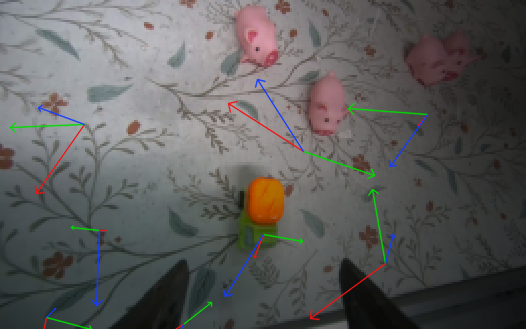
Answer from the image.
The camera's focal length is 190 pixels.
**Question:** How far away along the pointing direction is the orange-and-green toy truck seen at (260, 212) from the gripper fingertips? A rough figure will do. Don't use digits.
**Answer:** Three centimetres

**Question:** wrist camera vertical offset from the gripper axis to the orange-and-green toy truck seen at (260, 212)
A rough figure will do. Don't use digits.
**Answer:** Up by one centimetre

